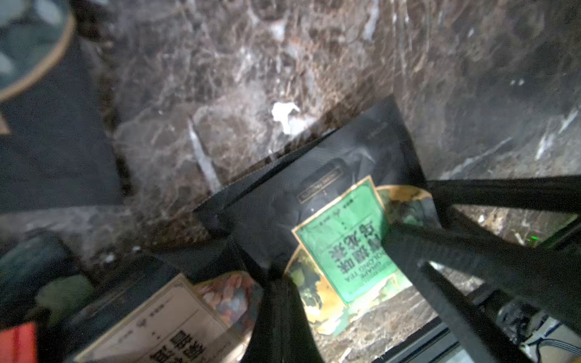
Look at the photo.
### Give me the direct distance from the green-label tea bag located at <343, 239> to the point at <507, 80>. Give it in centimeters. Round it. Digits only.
13

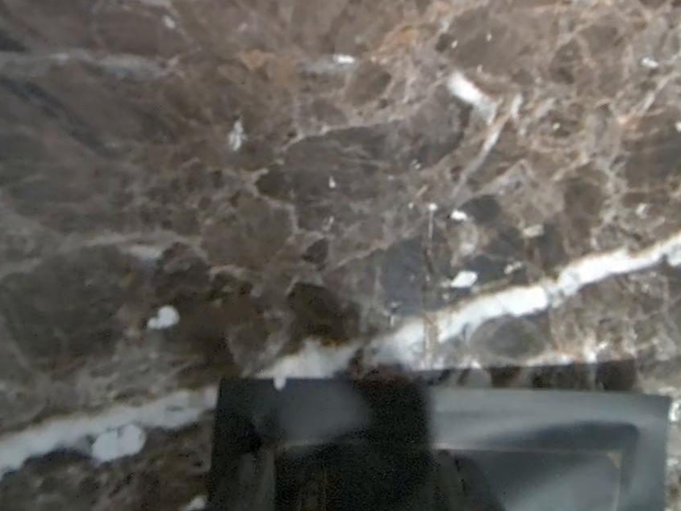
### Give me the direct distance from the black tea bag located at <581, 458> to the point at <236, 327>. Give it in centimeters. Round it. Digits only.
7

